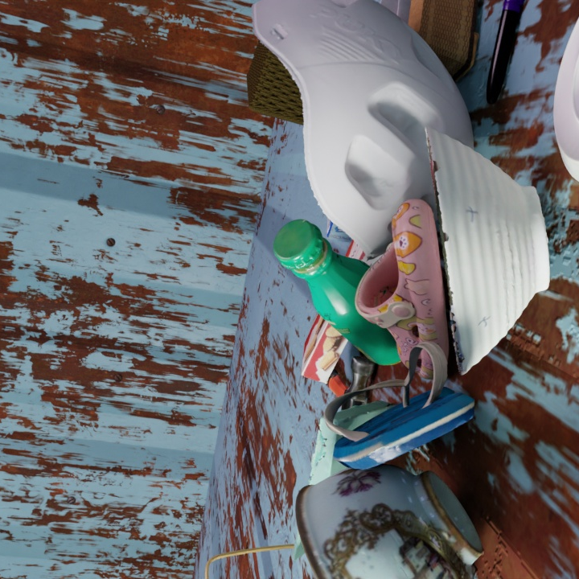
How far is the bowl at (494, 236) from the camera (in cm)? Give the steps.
Endpoints: (431, 129), (462, 374)
Actual size ≈ 17.6 cm
Size in the image = √((462 - 431)² + (374 - 129)²) = 247 px
Focal length ≈ 740 px
Depth = focal length × actual size / size in the image = 740 × 17.6 / 247 = 52.7 cm
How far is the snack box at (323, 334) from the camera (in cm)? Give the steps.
Endpoints: (349, 243), (335, 369)
Actual size ≈ 16.5 cm
Size in the image = √((349 - 335)² + (369 - 243)²) = 127 px
Depth = focal length × actual size / size in the image = 740 × 16.5 / 127 = 96.1 cm
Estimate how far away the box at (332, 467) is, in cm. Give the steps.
Endpoints: (383, 401), (293, 559)
Actual size ≈ 18.1 cm
Size in the image = √((383 - 293)² + (559 - 401)²) = 182 px
Depth = focal length × actual size / size in the image = 740 × 18.1 / 182 = 73.6 cm
